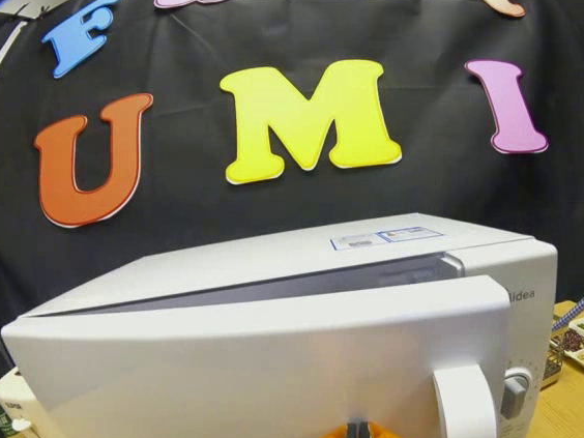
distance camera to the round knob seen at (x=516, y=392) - 14.1 cm
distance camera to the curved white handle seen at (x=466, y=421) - 8.8 cm
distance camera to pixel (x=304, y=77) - 65.6 cm
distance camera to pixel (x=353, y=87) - 65.5 cm
